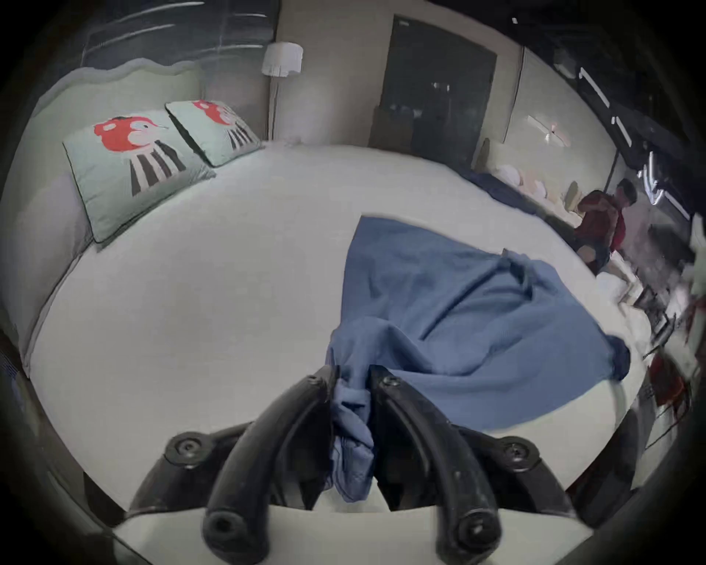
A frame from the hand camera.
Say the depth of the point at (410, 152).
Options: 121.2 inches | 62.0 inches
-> 62.0 inches
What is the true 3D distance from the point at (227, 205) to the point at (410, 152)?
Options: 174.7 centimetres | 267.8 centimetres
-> 174.7 centimetres
